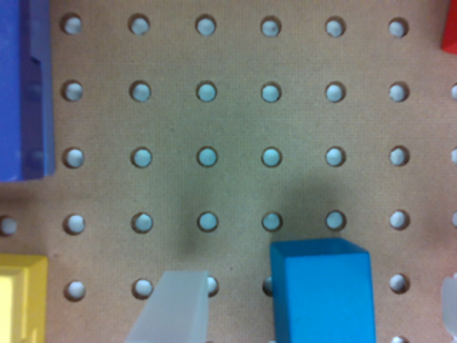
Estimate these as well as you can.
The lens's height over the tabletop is 17.0 cm.
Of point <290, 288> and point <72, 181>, point <72, 181> is lower.
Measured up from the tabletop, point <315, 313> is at 2.9 cm.
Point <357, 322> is 3.0 cm above the tabletop.
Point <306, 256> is 2.8 cm above the tabletop.
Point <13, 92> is 3.0 cm above the tabletop.
